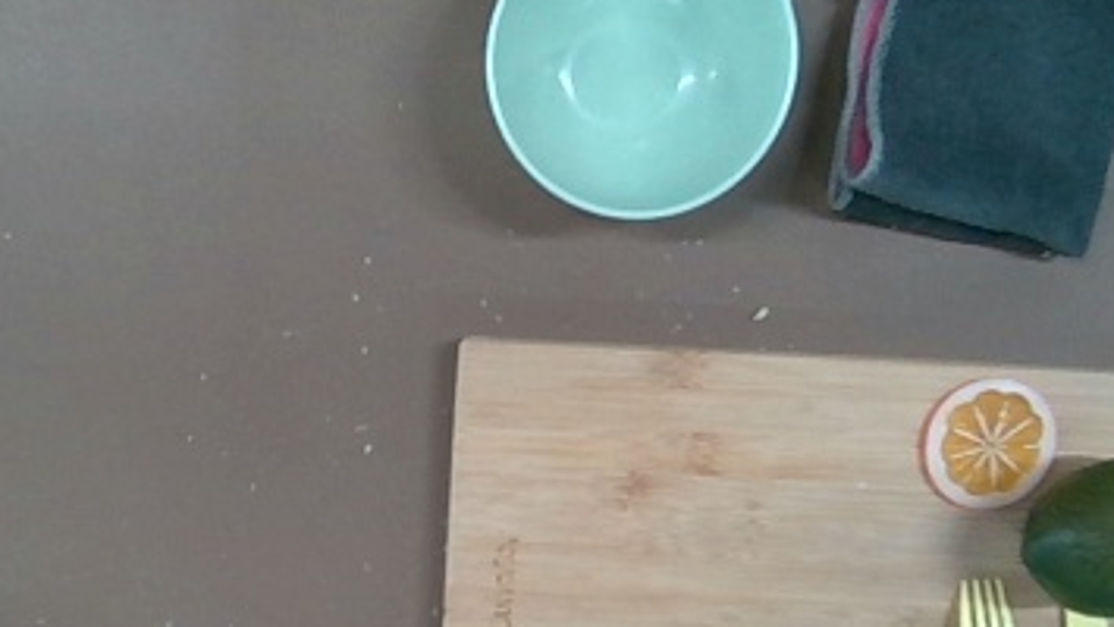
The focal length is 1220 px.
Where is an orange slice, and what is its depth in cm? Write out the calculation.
Pixel: (990, 431)
Edge pixels: (924, 443), (1055, 443)
Span in pixels = 1055 - 924 = 131 px
Real span ≈ 5.6 cm
Distance from the camera = focal length × real span / span in pixels = 1220 × 5.6 / 131 = 52.2 cm
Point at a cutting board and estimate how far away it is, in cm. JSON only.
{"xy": [704, 569], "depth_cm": 54.2}
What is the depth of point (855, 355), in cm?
53.4
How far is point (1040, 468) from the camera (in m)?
0.52
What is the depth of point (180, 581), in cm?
56.8
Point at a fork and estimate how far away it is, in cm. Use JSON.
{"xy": [983, 600], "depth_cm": 53.5}
